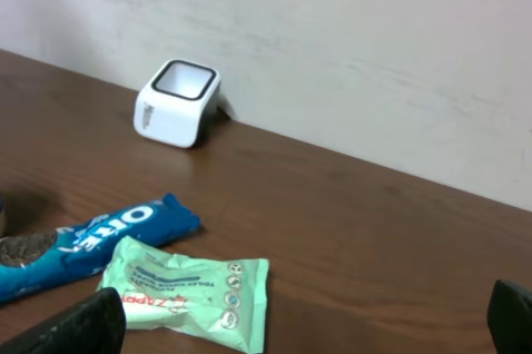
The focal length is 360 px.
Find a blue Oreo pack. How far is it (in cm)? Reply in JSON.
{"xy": [10, 266], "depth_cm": 24.6}
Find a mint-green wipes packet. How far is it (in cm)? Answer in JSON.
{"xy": [198, 297], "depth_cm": 25.8}
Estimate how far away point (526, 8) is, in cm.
48.0
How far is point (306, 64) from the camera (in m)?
0.561
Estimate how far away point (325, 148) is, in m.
0.620
